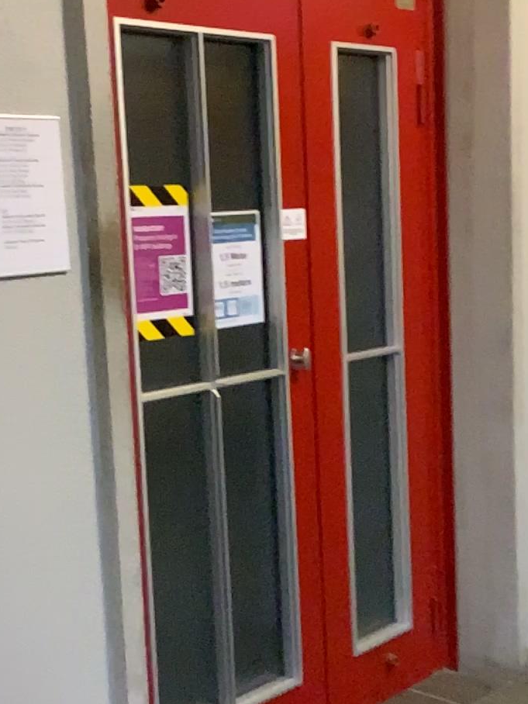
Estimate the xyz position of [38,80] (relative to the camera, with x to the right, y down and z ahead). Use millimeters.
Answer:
(-430, -519, 2365)

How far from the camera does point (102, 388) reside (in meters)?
2.46

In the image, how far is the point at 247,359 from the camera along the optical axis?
10.4 feet

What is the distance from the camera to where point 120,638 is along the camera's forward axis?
2.56m

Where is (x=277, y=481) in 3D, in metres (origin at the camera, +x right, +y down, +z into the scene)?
(0.04, 0.35, 3.30)

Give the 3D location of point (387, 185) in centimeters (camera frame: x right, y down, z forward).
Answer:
(37, -50, 372)

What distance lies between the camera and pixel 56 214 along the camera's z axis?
2401 mm

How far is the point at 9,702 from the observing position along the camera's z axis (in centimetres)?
238

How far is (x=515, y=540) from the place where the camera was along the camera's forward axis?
12.4ft

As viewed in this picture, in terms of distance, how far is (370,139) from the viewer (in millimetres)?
3580

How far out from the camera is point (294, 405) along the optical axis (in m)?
3.31

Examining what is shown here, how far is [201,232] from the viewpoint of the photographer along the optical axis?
3.11m
